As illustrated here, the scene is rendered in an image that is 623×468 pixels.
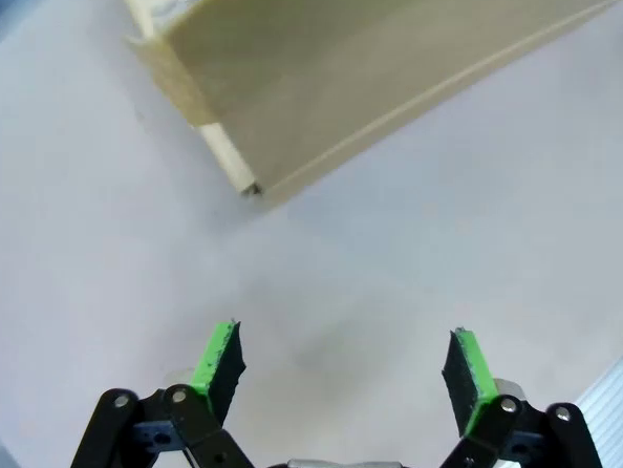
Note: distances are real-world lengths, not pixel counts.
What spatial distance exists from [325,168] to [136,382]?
220mm

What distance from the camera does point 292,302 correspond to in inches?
10.74

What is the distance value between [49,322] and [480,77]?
1.341 feet

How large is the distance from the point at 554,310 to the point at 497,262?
82 mm

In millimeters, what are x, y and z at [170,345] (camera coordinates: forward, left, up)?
(266, 107, -84)

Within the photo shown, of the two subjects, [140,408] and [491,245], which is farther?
[491,245]

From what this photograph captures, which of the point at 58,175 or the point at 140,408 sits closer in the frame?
the point at 140,408

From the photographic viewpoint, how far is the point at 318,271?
0.899 ft

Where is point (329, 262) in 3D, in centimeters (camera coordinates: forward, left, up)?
(27.4, -1.3, -2.1)

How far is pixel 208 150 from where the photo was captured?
26.5cm

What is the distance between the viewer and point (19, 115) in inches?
9.89

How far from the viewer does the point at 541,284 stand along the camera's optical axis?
11.36 inches

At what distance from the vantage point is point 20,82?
24.9 cm

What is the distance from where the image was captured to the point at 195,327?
10.54 inches

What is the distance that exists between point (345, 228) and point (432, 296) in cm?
8.7

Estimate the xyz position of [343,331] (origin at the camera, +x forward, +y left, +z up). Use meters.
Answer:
(0.276, -0.024, -0.072)

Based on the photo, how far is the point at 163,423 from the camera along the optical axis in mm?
90

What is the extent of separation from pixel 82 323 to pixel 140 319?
0.176 ft

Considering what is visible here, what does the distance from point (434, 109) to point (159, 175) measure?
0.703 ft

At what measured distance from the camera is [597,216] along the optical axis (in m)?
0.29

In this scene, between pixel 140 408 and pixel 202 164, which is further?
pixel 202 164
